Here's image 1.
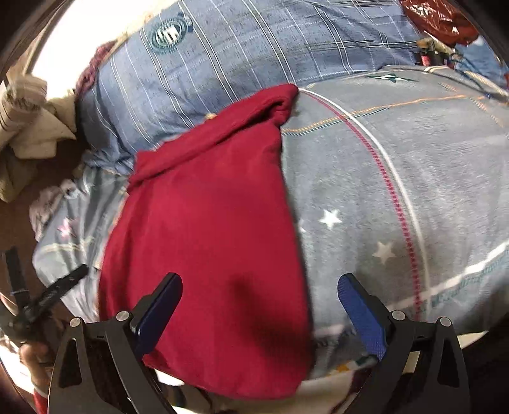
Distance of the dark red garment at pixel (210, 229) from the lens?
174mm
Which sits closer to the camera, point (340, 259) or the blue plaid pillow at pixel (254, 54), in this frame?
point (340, 259)
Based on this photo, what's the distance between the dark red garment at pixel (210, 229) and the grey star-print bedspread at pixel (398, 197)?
156mm
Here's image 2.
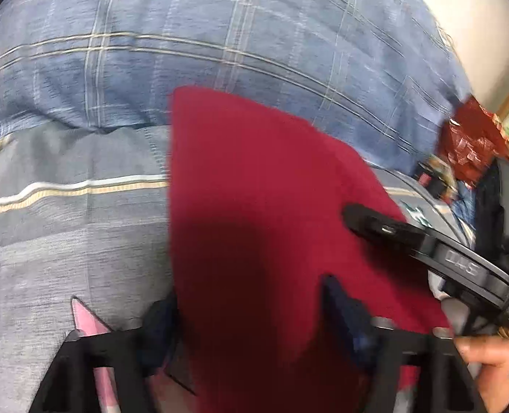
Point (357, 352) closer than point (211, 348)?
yes
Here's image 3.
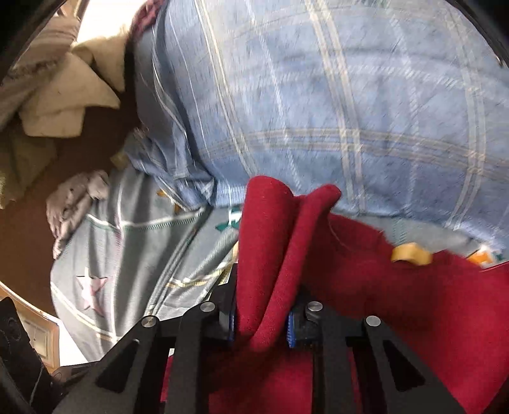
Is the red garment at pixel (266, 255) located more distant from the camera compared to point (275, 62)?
no
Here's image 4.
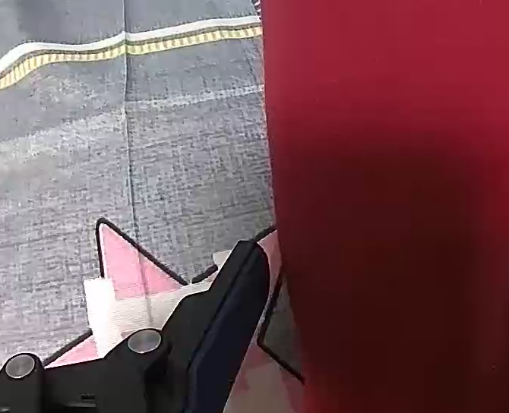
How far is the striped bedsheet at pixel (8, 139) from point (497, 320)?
202mm
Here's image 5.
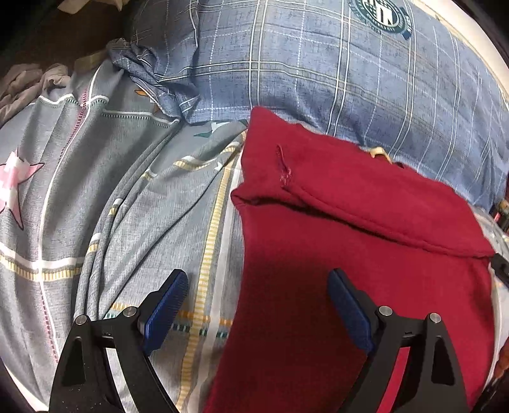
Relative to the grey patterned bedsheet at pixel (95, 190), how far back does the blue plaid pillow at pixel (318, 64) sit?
100mm
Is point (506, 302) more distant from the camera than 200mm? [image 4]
no
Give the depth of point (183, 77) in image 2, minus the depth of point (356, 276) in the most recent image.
86mm
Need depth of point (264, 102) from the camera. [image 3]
207mm
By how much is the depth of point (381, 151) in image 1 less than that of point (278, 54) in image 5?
114mm
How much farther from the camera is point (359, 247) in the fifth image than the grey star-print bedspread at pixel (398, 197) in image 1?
26mm
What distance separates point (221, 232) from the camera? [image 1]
166mm
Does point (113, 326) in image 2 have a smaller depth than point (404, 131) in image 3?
yes
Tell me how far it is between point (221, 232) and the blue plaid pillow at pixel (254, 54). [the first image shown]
439mm
